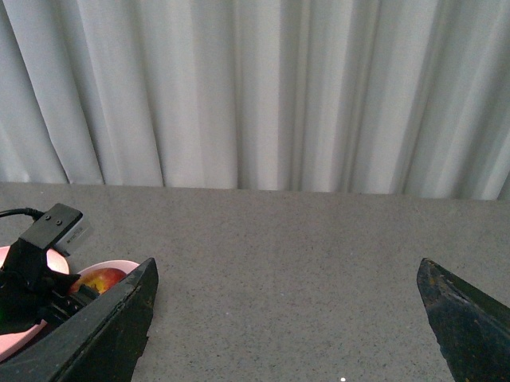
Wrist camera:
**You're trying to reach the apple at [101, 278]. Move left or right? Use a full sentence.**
Aligning the TCP with the apple at [101, 278] requires a shift to the left.

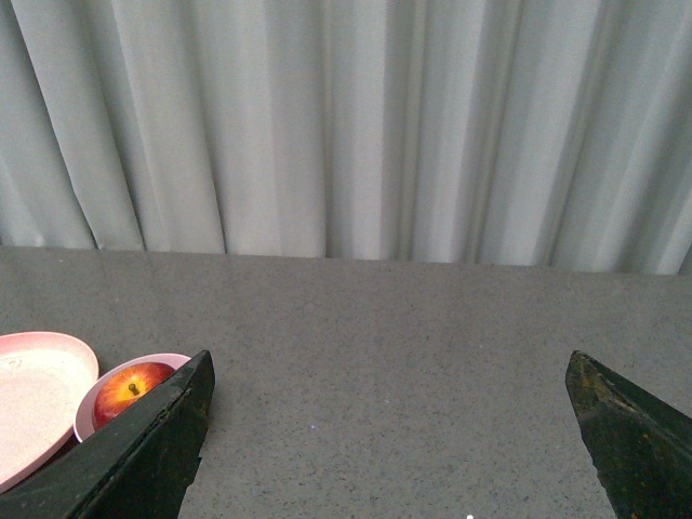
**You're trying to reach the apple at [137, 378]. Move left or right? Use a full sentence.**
Aligning the TCP with the apple at [137, 378] requires a shift to the left.

